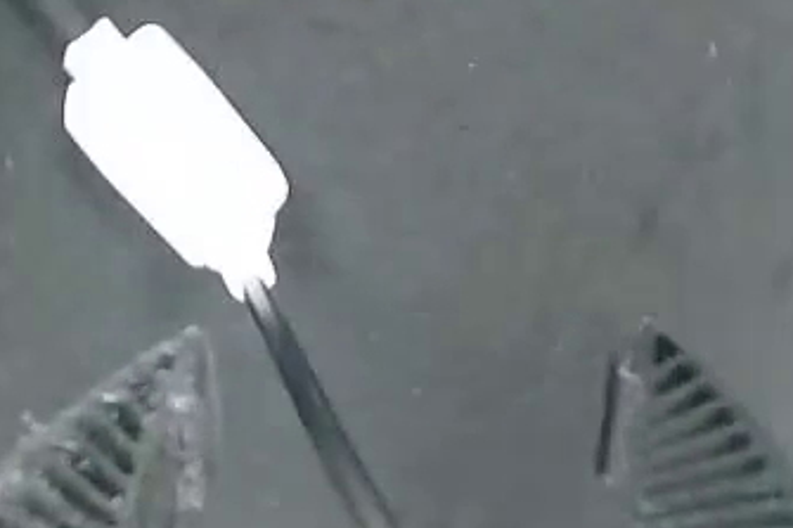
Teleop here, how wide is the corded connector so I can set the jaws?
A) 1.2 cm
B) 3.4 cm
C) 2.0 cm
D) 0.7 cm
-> B)
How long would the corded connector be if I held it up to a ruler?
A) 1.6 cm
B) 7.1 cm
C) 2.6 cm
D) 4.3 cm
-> B)
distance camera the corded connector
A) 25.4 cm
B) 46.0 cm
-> A)
